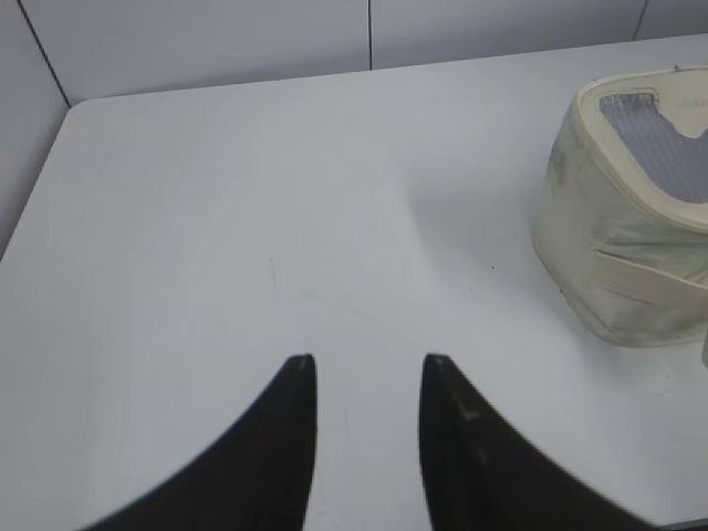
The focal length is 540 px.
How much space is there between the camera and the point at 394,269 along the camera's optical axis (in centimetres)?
47.6

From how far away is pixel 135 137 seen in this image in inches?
25.12

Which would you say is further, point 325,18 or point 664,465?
point 325,18

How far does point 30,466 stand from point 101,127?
1.352 ft

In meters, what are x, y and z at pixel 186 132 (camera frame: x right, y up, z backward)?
(-0.196, 0.134, -0.638)

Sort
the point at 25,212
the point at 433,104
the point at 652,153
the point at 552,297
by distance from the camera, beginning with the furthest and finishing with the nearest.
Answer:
the point at 433,104, the point at 25,212, the point at 552,297, the point at 652,153

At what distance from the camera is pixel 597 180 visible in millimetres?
364

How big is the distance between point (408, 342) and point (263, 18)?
1.462 ft

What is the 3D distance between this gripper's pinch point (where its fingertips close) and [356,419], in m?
0.278

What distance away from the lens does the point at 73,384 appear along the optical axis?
41.9cm

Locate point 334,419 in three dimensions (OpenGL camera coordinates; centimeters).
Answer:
(-1.4, -12.2, -38.5)

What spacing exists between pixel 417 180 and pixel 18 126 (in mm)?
433

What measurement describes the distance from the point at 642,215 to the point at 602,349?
4.89 inches

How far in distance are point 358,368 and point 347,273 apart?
94 mm

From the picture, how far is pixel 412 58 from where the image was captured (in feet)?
2.364

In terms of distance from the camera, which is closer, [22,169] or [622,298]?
[622,298]

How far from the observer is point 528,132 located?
0.595 m

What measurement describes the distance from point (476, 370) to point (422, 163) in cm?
24.5

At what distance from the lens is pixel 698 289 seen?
0.349m

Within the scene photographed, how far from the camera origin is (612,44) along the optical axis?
0.707 metres

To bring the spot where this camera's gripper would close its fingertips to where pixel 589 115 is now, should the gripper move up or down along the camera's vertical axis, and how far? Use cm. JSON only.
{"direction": "up", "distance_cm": 12.3}

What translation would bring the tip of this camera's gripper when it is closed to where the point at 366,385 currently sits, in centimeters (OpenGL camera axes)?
(0.7, -6.7, -28.2)

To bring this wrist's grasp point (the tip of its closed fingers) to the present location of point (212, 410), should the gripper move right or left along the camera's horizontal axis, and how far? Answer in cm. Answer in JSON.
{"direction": "left", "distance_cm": 10.5}

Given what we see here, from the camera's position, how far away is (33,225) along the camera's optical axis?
21.45 inches

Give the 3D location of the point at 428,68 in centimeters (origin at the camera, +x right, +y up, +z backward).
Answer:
(9.6, 22.9, -69.9)

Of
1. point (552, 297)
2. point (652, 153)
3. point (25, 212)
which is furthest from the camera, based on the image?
point (25, 212)

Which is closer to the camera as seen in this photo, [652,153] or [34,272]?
[652,153]
